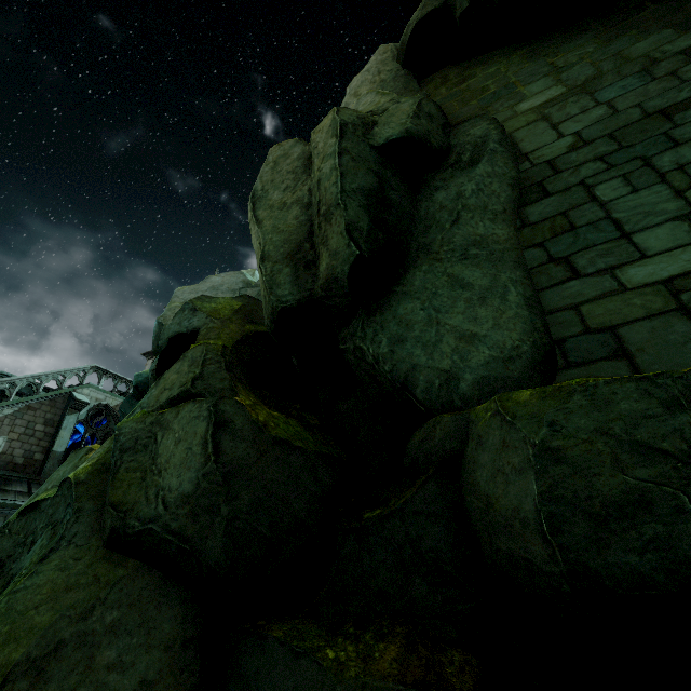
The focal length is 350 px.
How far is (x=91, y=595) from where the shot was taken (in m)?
4.16

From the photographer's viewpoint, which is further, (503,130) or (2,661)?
(503,130)

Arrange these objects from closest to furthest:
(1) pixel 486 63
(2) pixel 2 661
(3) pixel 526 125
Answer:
(2) pixel 2 661 < (3) pixel 526 125 < (1) pixel 486 63

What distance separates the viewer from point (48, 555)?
4.55 m

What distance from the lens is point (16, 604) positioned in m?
4.10

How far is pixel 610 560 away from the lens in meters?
2.12

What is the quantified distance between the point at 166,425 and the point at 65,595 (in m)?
2.24

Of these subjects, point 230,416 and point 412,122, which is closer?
point 230,416

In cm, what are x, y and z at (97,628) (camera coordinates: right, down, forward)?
(-285, 326, 398)

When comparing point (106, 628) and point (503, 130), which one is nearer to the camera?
point (106, 628)

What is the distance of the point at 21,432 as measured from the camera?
1644cm

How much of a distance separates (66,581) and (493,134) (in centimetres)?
1007

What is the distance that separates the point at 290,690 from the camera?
10.8 ft

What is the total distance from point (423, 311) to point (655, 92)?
563 cm

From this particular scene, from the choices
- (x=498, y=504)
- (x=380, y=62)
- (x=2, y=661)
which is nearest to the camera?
(x=498, y=504)

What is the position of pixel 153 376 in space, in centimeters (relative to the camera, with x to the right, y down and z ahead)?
(-475, 76, 857)

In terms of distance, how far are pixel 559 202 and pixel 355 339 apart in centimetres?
408

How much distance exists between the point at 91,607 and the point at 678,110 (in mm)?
10919

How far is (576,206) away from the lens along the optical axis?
5543mm

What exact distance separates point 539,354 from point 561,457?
2.45 meters

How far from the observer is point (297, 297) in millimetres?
6117

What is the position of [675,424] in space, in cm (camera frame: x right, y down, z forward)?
(229, 55, 240)

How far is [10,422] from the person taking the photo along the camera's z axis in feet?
53.1
